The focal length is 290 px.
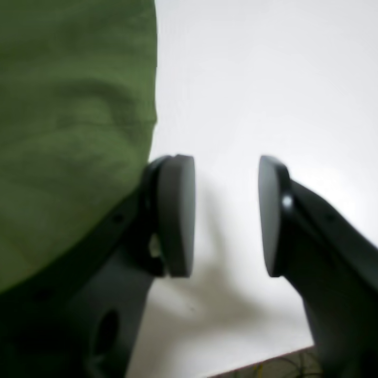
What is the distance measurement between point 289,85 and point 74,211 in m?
0.18

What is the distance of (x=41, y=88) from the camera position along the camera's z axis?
224 mm

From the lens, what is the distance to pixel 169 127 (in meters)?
0.23

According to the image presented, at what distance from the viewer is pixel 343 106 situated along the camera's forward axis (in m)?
0.21

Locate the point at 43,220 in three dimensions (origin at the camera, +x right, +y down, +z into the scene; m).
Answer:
(-0.101, 0.022, 0.215)

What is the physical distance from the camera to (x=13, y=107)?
0.23 meters

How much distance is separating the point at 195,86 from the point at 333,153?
11.8 centimetres

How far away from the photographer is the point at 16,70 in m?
0.23

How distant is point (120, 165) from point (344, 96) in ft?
0.58

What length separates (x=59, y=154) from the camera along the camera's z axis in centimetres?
21.7

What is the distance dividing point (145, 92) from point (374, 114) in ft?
0.57

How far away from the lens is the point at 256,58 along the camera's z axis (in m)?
0.22

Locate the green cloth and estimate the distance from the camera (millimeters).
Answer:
(8, 148), 224 millimeters

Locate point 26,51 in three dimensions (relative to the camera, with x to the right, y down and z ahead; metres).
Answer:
(-0.121, -0.104, 0.232)

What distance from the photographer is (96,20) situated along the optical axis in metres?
0.23
